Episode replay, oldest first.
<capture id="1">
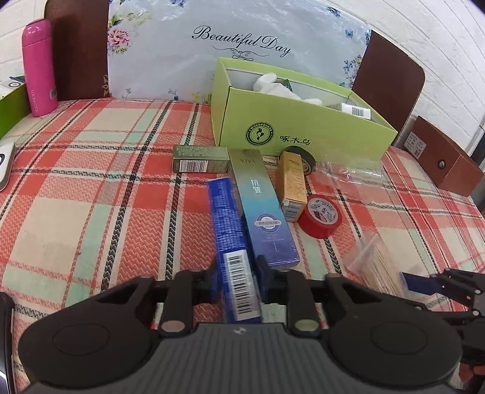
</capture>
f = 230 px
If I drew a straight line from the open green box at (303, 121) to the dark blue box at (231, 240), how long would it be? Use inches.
The distance separating the open green box at (303, 121) and the dark blue box at (231, 240) is roughly 7.4 inches.
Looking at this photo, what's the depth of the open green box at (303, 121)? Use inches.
The estimated depth of the open green box at (303, 121) from the camera is 10.4 inches.
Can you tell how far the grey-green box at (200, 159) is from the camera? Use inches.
Measured from the camera, the grey-green box at (200, 159) is 9.2 inches away.
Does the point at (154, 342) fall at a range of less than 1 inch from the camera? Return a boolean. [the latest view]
false
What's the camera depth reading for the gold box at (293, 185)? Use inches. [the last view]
The camera is separated from the gold box at (293, 185) by 8.8 inches.
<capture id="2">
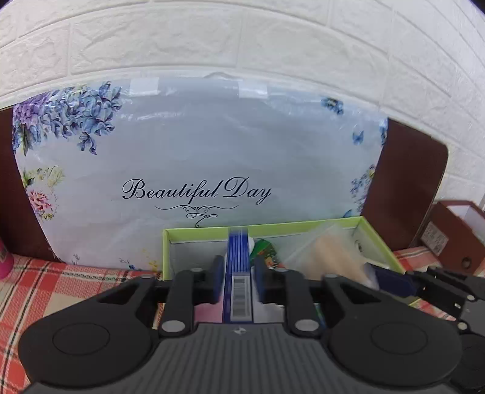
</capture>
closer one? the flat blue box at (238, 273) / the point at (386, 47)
Of the flat blue box at (238, 273) and the point at (386, 47), the shallower in depth is the flat blue box at (238, 273).
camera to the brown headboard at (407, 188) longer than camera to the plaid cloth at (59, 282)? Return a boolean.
true
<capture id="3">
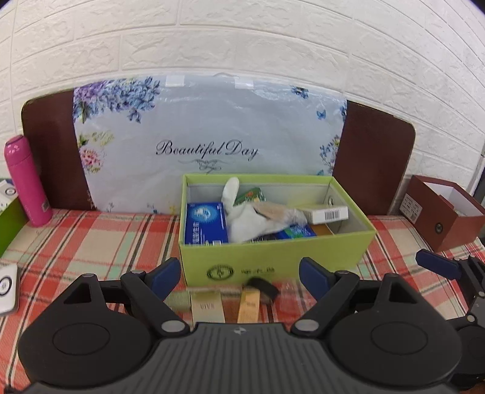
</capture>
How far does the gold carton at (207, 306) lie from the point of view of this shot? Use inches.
The gold carton at (207, 306) lies at roughly 9.8 inches from the camera.
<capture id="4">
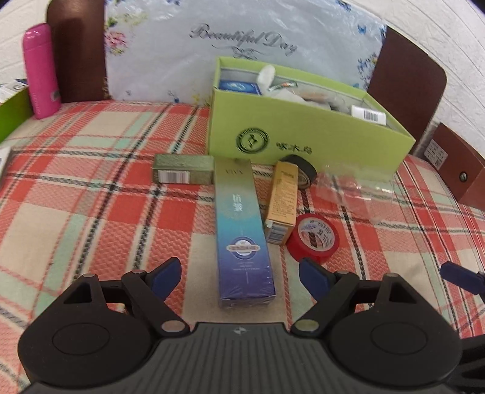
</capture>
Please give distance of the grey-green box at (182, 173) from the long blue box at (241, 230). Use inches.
Going straight from the grey-green box at (182, 173) to the long blue box at (241, 230) covers 3.4 inches.
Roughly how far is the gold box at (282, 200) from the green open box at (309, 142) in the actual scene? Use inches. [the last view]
The direct distance between the gold box at (282, 200) and the green open box at (309, 142) works out to 3.7 inches.
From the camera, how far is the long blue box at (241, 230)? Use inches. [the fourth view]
Along the camera's viewing axis, the long blue box at (241, 230) is 6.9 inches out.
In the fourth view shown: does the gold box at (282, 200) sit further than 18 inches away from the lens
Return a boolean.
false
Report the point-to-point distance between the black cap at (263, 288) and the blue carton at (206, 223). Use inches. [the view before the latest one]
The black cap at (263, 288) and the blue carton at (206, 223) are 4.6 inches apart.
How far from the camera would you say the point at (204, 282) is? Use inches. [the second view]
The point at (204, 282) is at a depth of 4.0 inches.
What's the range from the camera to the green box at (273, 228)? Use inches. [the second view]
Relative to the camera, the green box at (273, 228) sits at a depth of 10.8 inches.
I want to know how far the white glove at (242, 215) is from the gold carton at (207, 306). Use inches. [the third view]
In the real scene, the white glove at (242, 215) and the gold carton at (207, 306) are separated by 5.4 inches, point to point.
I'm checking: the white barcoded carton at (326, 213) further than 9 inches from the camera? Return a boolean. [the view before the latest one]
true
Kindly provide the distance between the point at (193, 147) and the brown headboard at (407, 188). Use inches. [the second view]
A straight line from the point at (193, 147) to the brown headboard at (407, 188) would be 13.4 inches long.
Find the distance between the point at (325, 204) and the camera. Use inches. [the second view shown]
The z-distance from the camera to the point at (325, 204) is 11.4 inches.
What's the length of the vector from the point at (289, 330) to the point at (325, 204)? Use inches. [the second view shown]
A straight line from the point at (289, 330) to the point at (325, 204) would be 10.1 inches long.
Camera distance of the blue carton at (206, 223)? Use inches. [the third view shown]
The estimated depth of the blue carton at (206, 223) from the camera is 12.2 inches.
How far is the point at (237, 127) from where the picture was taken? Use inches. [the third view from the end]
Relative to the camera, the point at (237, 127) sits at a depth of 8.7 inches.
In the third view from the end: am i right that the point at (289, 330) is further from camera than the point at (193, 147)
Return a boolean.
false
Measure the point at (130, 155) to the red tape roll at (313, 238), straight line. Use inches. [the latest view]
The direct distance between the point at (130, 155) and the red tape roll at (313, 238) works out to 8.6 inches.
